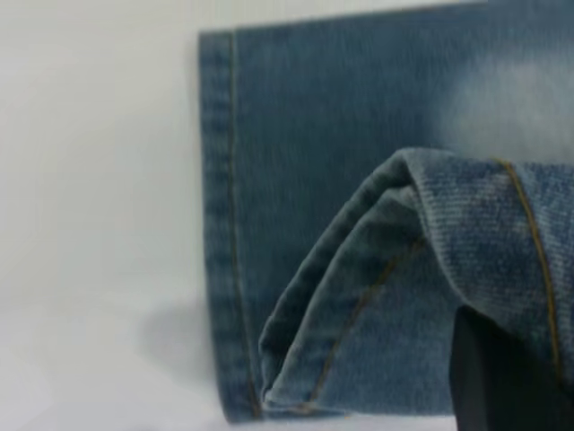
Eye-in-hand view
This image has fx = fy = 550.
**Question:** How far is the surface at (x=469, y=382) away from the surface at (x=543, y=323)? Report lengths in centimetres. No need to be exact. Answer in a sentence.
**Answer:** A straight line from the surface at (x=469, y=382) to the surface at (x=543, y=323) would be 2cm long.

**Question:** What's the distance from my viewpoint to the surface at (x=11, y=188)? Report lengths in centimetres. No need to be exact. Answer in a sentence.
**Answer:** The surface at (x=11, y=188) appears at a camera distance of 24cm.

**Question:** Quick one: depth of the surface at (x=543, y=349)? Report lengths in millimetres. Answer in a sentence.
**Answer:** From where the picture was taken, the surface at (x=543, y=349) is about 104mm away.

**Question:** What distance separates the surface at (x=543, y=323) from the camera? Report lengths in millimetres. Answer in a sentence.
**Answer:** The estimated depth of the surface at (x=543, y=323) from the camera is 109mm.

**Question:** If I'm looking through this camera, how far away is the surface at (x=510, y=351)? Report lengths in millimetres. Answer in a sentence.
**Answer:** In this image, the depth of the surface at (x=510, y=351) is roughly 104mm.

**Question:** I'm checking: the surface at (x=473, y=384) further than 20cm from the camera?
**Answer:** no

